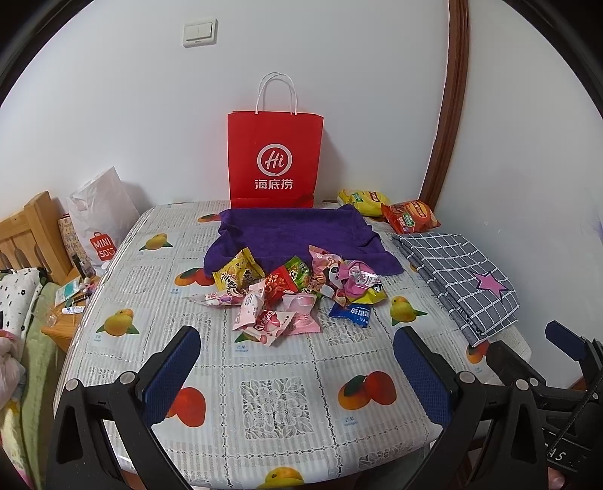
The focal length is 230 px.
Between the blue packet near (351, 314) and the purple towel near (302, 234), the object deeper in the scene is the purple towel.
The camera is separated from the white shopping bag near (100, 222) by 46.2 cm.
The nearer to the camera, of the spot at (196, 304) and the spot at (396, 242), is the spot at (196, 304).
The purple towel near (302, 234) lies at a distance from the blue packet near (351, 314) of about 25.2 cm.
The pink star near (491, 284) has a depth from the camera of 40.5 cm.
The pink star near (491, 284) and the white shopping bag near (100, 222) sit about 102.0 cm from each other.
